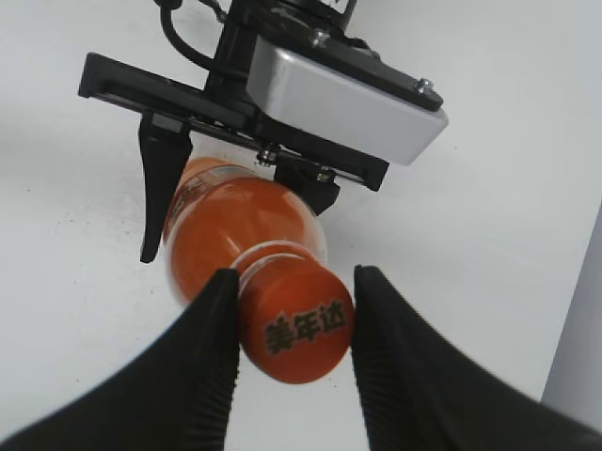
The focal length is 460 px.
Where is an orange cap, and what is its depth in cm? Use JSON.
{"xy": [295, 318], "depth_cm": 11.1}
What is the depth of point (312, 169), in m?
0.262
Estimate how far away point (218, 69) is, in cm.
22.6
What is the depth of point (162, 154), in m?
0.233
